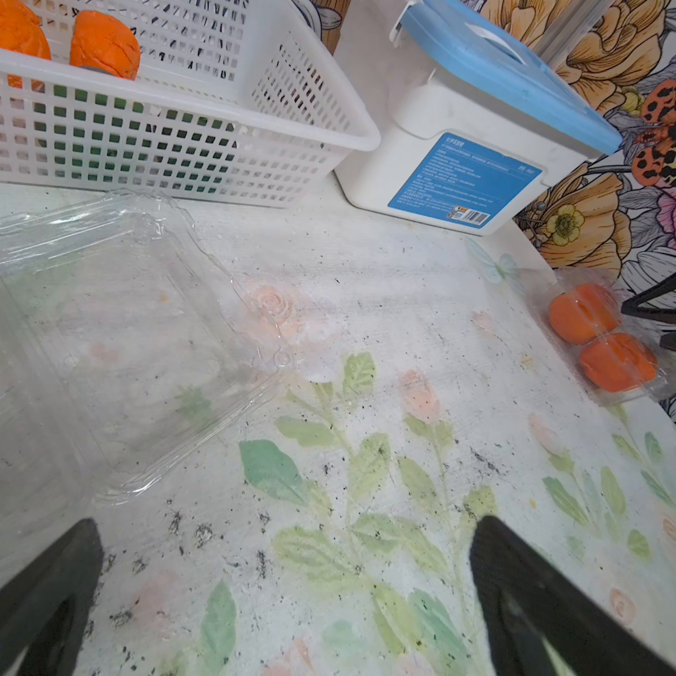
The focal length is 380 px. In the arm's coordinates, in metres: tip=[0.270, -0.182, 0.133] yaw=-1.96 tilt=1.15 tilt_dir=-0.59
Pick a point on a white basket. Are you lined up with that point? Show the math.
White basket: at (238, 118)
Going straight down, the gripper lands at: (185, 585)
Gap right in the image ≈ -0.024 m, after correcting for the viewing angle (in raw pixels, the point is right of the landing spot)
Gap up in the image ≈ 0.246 m
Image right, in the arm's axes = (cos(yaw), sin(yaw)) = (cos(-1.96), sin(-1.96)) = (-0.379, -0.925)
Image up, in the arm's axes = (-sin(yaw), cos(yaw)) = (0.925, -0.379)
Move = gap right * image right + gap up * image up = -0.024 * (-0.379, -0.925) + 0.246 * (0.925, -0.379) = (0.237, -0.071) m
New position = tip + move = (0.270, -0.182) + (0.237, -0.071) = (0.507, -0.253) m
Distance to move = sqrt(0.237^2 + (-0.071)^2) = 0.247 m
Lined up (within 0.02 m)? 0.247 >= 0.02, so no
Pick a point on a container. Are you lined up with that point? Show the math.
Container: at (485, 128)
Going straight down, the gripper lands at: (185, 585)
Gap right in the image ≈ 0.222 m
Gap up in the image ≈ 0.372 m
Image right, in the arm's axes = (cos(yaw), sin(yaw)) = (cos(-1.96), sin(-1.96)) = (-0.379, -0.925)
Image up, in the arm's axes = (-sin(yaw), cos(yaw)) = (0.925, -0.379)
Move = gap right * image right + gap up * image up = 0.222 * (-0.379, -0.925) + 0.372 * (0.925, -0.379) = (0.260, -0.346) m
New position = tip + move = (0.270, -0.182) + (0.260, -0.346) = (0.530, -0.528) m
Distance to move = sqrt(0.260^2 + (-0.346)^2) = 0.433 m
Lined up (within 0.02 m)? 0.433 >= 0.02, so no
